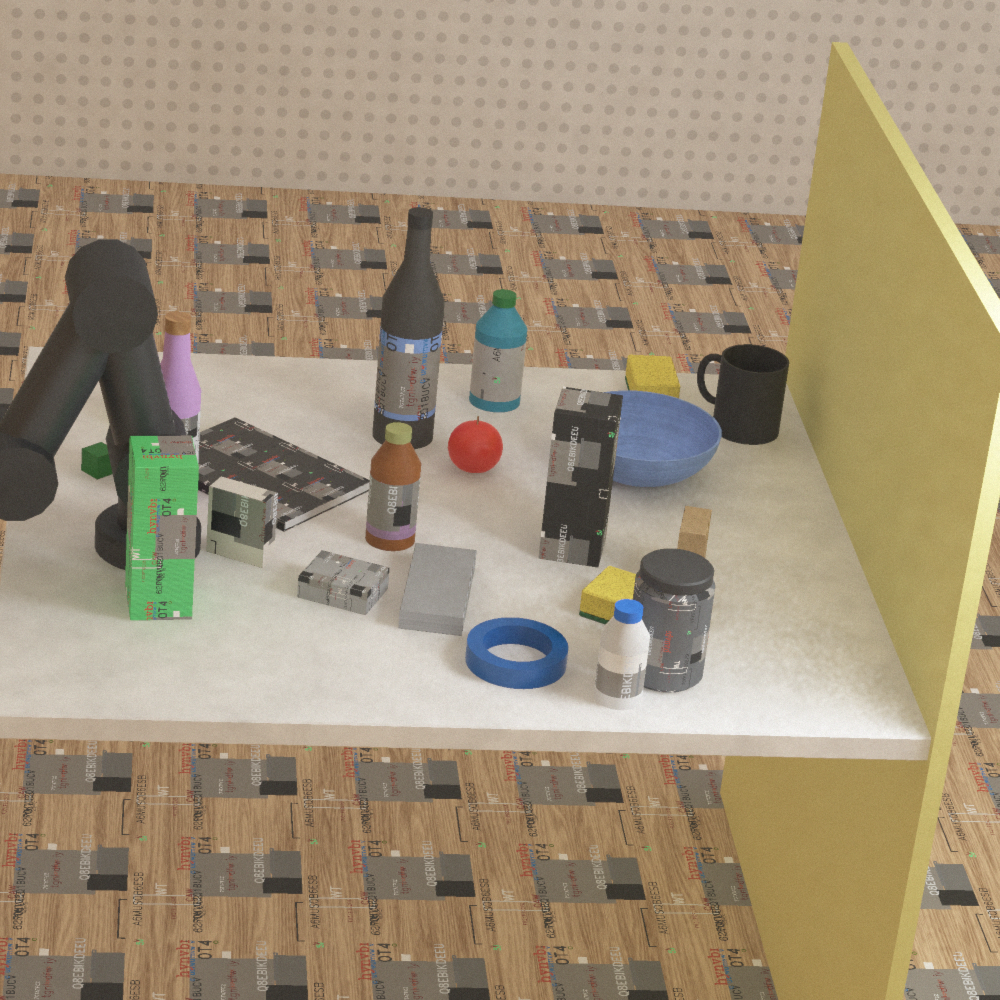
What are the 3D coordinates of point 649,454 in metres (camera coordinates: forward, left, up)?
(3.577, -0.187, 0.057)

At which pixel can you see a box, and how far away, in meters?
(437,589), 3.191 meters

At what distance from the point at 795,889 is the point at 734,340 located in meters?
2.07

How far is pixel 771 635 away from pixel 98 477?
82.2 cm

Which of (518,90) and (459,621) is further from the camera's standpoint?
(518,90)

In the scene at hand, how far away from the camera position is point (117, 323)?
3.07 metres

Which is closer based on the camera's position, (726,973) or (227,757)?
(726,973)

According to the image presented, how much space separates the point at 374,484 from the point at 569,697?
385mm

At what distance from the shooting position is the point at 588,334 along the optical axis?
5522 millimetres

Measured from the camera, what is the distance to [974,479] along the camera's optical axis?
2.93 metres

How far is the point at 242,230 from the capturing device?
19.100ft

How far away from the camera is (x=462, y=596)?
3182 mm

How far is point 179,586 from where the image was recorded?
311.0 cm

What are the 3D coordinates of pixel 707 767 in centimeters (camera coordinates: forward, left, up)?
(420.6, -30.5, -39.3)

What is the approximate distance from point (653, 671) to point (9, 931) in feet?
3.59

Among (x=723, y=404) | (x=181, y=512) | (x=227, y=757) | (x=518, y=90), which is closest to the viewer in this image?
(x=181, y=512)

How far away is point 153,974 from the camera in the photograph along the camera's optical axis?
3662mm

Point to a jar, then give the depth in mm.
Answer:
[675,616], 3035 mm

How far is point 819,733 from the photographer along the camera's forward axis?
304.1 centimetres
